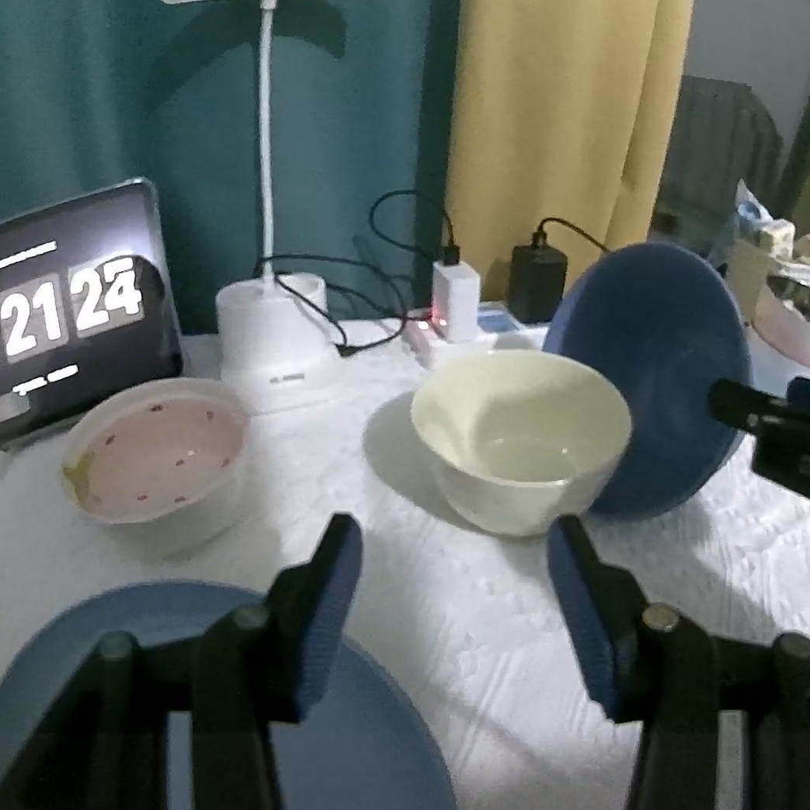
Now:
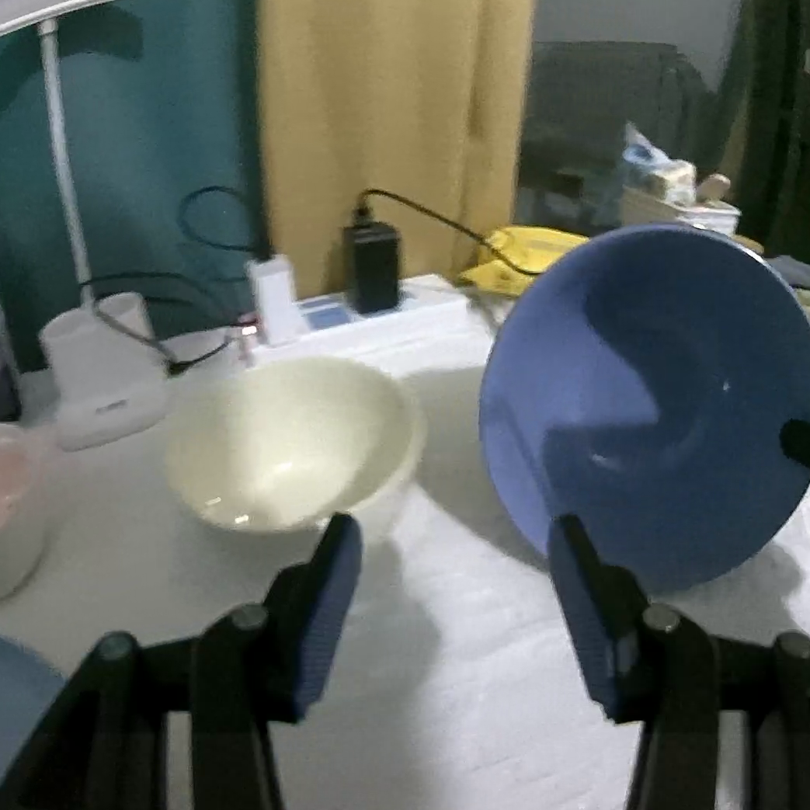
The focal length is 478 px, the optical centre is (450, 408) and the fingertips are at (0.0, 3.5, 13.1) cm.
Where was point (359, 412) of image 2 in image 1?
[569, 403]
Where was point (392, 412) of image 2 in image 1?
[606, 405]
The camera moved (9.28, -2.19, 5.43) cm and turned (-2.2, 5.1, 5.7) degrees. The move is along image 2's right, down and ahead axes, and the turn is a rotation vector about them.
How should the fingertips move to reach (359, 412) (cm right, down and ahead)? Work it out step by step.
In image 1: (569, 403)
Lens distortion: small
Corrected for the turn = (569, 403) rotated by (2.2, -5.1, -5.7) degrees = (523, 375)
Disparity in x = 523 - 359 = 164 px
Pixels from centre = 523 - 450 = 73 px
Depth = (focal length · move right - pixels from centre · move ahead) / disparity = (478 · 9.28 - 73 · 5.43) / 164 = (4435.84 - 396.39) / 164 = 4039.45 / 164 = 24.6 cm
Right of the camera = (x - centre x) · depth / focal length = (359 - 450) · 24.6 / 478 = -4.7 cm
Down from the camera = (y - centre y) · depth / focal length = (412 - 408) · 24.6 / 478 = 0.2 cm
Offset = (right, down, depth) - fingertips = (-4.7, 0.2, 24.6) - (0.0, 3.5, 13.1) = (-4.7, -3.3, 11.5) cm
Between the fingers? no
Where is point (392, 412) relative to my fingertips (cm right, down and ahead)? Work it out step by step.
In image 1: (606, 405)
Lens distortion: small
Corrected for the turn = (606, 405) rotated by (2.2, -5.1, -5.7) degrees = (558, 374)
Disparity in x = 558 - 392 = 166 px
Pixels from centre = 558 - 450 = 108 px
Depth = (focal length · move right - pixels from centre · move ahead) / disparity = (478 · 9.28 - 108 · 5.43) / 166 = (4435.84 - 586.44) / 166 = 3849.4 / 166 = 23.2 cm
Right of the camera = (x - centre x) · depth / focal length = (392 - 450) · 23.2 / 478 = -2.8 cm
Down from the camera = (y - centre y) · depth / focal length = (412 - 408) · 23.2 / 478 = 0.2 cm
Offset = (right, down, depth) - fingertips = (-2.8, 0.2, 23.2) - (0.0, 3.5, 13.1) = (-2.8, -3.3, 10.1) cm
Between the fingers? no
